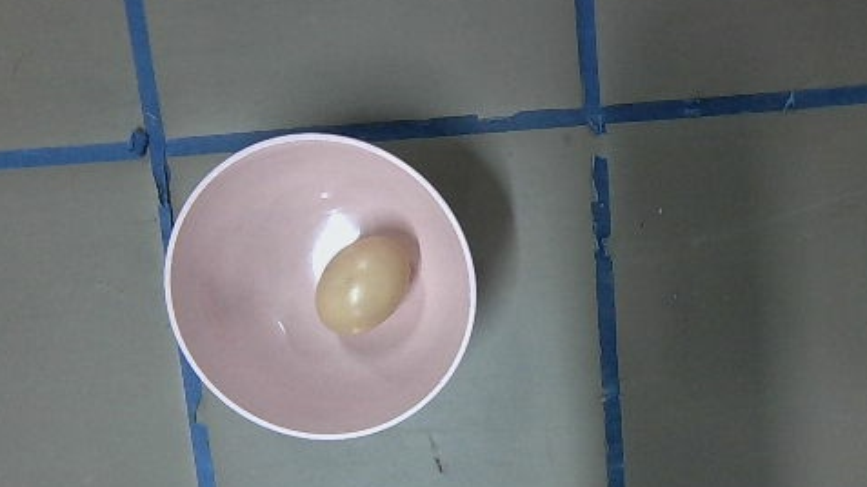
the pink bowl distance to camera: 17 in
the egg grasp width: 2 in
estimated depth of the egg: 17 in
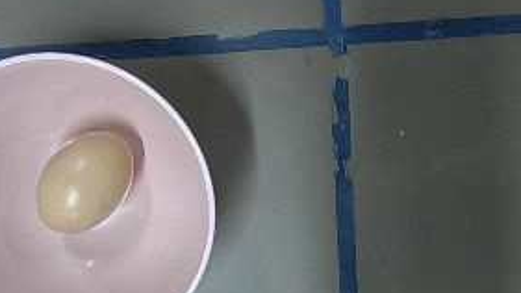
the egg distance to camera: 17 in
